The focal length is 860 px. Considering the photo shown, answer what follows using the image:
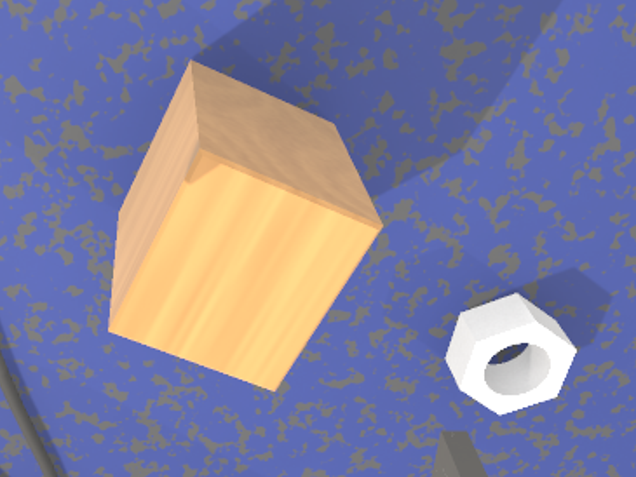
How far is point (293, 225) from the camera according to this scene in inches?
6.06

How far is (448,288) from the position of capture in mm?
229

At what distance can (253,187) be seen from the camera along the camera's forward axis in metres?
0.15

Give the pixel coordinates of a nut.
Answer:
(518, 373)

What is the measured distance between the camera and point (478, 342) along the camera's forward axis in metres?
0.22

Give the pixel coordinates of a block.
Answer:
[237, 230]

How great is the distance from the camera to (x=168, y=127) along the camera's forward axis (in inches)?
7.19

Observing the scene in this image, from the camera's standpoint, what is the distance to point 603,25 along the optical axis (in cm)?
20.2

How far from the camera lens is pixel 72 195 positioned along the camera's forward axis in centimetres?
20.0
